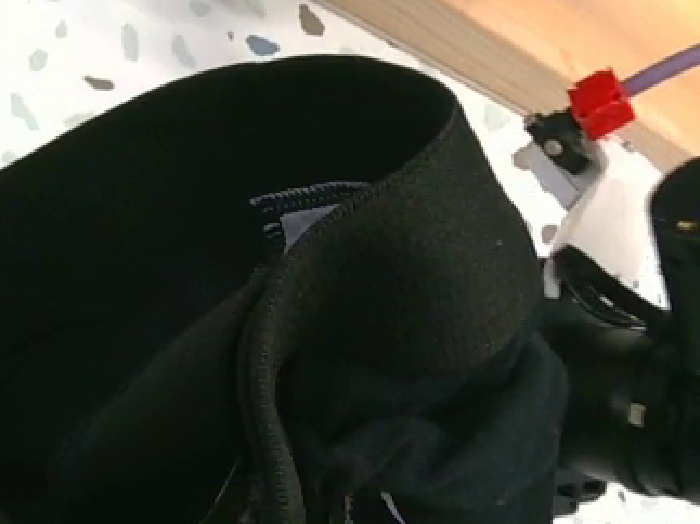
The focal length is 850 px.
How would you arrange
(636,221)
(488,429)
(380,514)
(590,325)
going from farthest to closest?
(636,221), (590,325), (488,429), (380,514)

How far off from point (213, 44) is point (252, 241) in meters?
0.33

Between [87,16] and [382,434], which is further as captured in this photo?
[87,16]

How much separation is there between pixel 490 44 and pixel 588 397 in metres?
0.28

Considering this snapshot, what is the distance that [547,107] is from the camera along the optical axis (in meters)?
0.56

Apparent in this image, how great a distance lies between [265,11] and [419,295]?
39.4cm

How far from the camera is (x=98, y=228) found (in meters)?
0.14

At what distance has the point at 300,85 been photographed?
120 mm

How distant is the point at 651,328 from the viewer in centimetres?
28.8

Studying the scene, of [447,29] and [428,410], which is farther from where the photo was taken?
[447,29]

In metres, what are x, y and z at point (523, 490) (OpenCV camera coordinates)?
(0.030, 0.039, 0.143)

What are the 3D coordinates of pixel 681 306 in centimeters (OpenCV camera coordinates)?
(9.1, 1.2, 23.0)

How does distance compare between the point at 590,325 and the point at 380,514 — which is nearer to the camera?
the point at 380,514

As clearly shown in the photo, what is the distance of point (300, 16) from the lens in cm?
48.3

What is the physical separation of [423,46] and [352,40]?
0.150 ft

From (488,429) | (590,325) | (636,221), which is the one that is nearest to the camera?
(488,429)

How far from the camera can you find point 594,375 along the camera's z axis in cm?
28.3

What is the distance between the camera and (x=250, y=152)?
0.13m

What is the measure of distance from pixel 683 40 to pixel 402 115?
657 millimetres

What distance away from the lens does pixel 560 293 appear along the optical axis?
12.49 inches

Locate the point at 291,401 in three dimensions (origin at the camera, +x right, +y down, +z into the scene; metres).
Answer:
(-0.008, 0.018, 0.109)

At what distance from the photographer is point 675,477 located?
0.876ft

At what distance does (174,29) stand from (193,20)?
1.3cm
